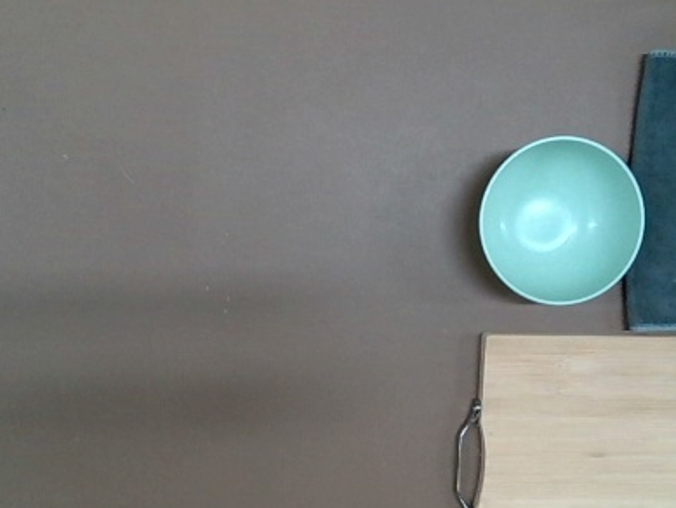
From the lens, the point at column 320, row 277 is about 58.3 centimetres away.
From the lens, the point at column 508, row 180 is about 55.4 centimetres away.
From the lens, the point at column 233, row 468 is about 58.8 centimetres away.
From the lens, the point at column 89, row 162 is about 57.4 centimetres away.
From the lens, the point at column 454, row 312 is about 58.6 centimetres away.
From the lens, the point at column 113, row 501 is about 58.8 centimetres away.
